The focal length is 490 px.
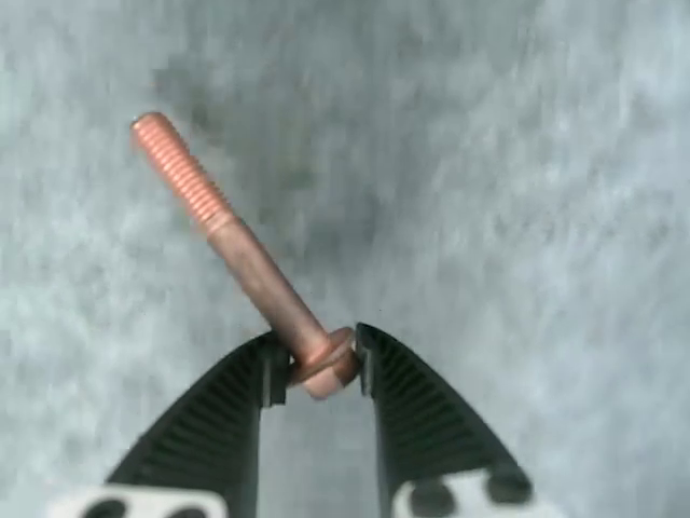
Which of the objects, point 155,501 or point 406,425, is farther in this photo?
point 406,425

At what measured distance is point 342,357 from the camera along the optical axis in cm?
11.6

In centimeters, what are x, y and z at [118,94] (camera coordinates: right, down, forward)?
(-5.7, -4.2, 12.4)

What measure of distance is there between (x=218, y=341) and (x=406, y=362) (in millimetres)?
69

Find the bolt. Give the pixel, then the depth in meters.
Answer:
(248, 260), 0.112 meters

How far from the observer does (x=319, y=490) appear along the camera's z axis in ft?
0.604

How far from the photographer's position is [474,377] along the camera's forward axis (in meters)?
0.162

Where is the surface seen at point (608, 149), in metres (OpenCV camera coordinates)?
(0.071, -0.029, 0.130)

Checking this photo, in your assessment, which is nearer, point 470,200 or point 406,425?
point 406,425

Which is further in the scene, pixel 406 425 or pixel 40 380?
pixel 40 380

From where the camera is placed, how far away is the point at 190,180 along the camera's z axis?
0.108 m

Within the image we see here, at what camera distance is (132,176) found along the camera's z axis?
133 millimetres

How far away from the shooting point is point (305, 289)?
14.8cm

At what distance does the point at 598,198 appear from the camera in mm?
136

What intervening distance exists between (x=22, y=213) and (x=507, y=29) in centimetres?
13.8

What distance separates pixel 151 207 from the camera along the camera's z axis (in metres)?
0.137

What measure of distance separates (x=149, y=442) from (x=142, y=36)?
3.68 inches
